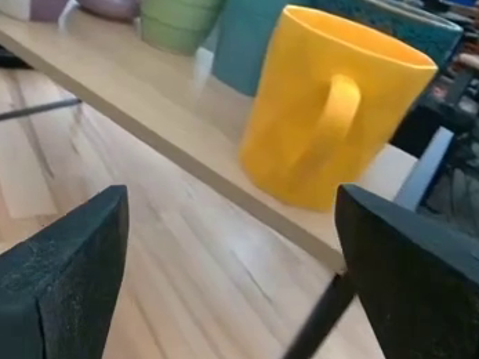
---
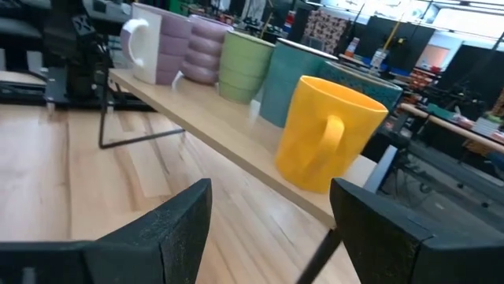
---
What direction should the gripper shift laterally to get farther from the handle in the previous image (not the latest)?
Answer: left
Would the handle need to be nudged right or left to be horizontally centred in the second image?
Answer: left
